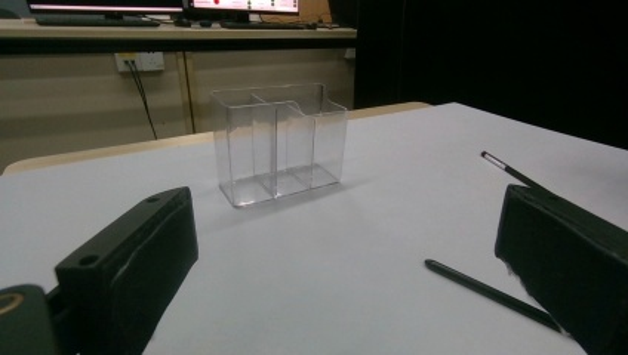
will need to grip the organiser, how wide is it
Roughly 5.1 in

